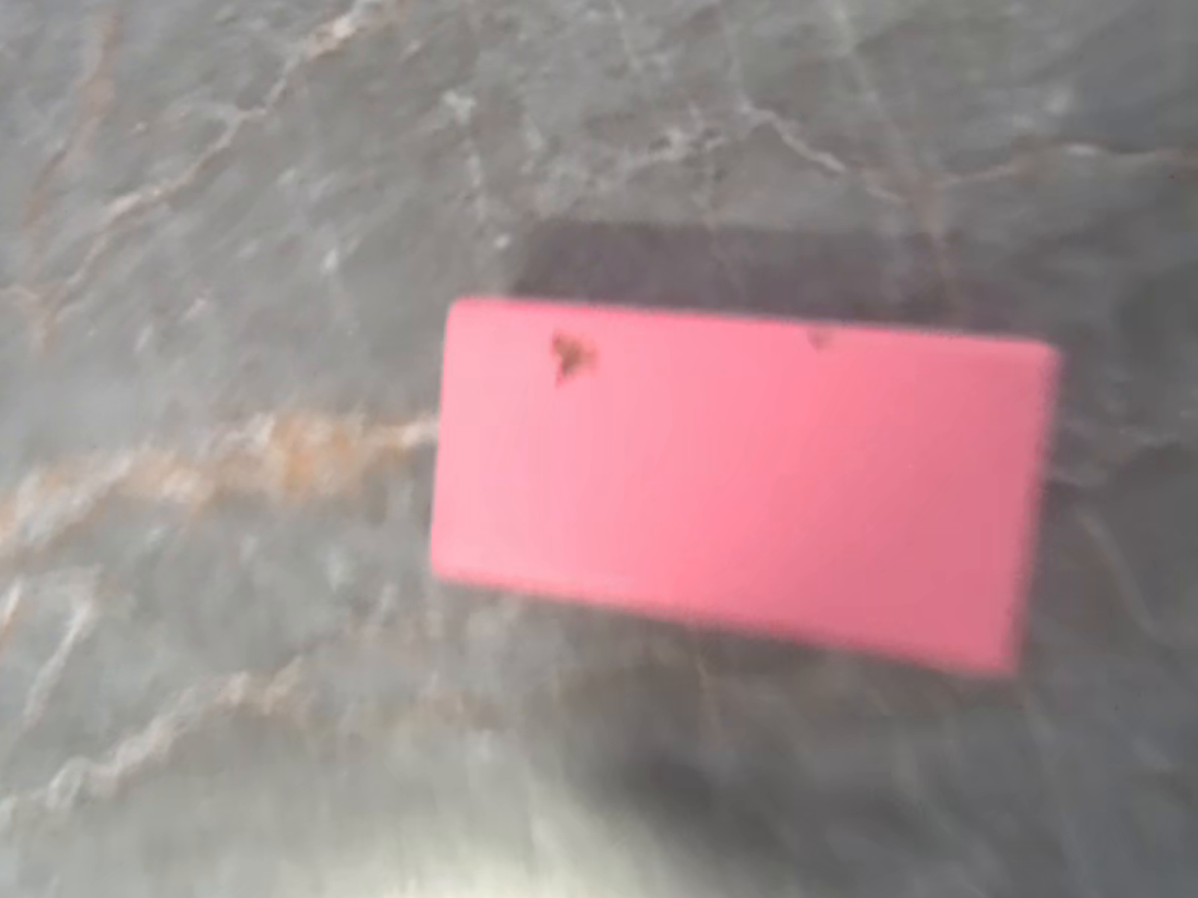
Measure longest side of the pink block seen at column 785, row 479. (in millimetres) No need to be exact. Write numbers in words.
sixty millimetres

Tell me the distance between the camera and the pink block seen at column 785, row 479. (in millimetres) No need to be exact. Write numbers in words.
one hundred millimetres

